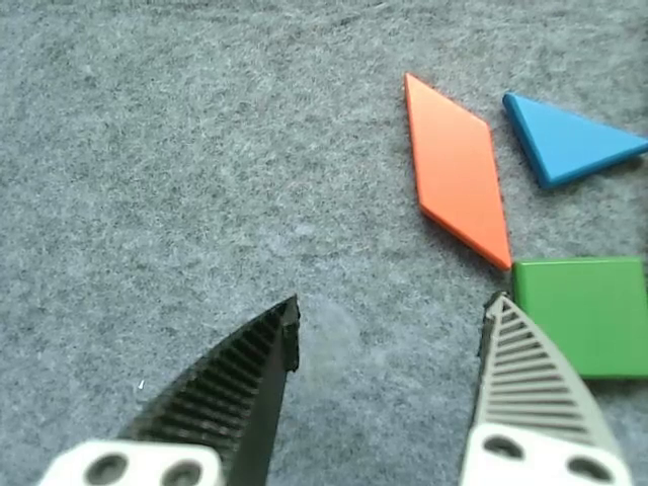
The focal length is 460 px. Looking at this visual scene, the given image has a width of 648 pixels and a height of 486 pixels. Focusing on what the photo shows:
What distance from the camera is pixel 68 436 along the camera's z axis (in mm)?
164

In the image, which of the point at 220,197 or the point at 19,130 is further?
the point at 19,130

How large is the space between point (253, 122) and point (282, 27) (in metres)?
0.041

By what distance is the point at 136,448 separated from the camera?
0.238 feet

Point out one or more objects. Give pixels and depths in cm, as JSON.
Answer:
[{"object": "green square", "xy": [587, 309], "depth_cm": 13.2}, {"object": "orange parallelogram", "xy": [458, 172], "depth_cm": 14.7}]

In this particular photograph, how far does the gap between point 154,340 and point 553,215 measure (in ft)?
0.469

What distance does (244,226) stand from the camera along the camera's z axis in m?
0.167

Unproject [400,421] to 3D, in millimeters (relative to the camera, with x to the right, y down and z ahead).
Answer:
(24, 56, 144)

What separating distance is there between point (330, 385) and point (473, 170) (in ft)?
0.274

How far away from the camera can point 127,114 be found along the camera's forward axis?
0.187 m

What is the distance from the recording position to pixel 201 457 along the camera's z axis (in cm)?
7.1

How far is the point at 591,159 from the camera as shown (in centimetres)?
14.1

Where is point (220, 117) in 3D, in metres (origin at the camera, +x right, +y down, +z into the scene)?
(-0.040, -0.049, 0.178)

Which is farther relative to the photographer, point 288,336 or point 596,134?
point 596,134

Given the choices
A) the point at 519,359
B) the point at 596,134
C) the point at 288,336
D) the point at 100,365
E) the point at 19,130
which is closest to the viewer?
the point at 519,359

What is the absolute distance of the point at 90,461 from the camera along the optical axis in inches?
2.77

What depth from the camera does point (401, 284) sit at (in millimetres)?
153

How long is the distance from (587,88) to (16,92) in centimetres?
22.9
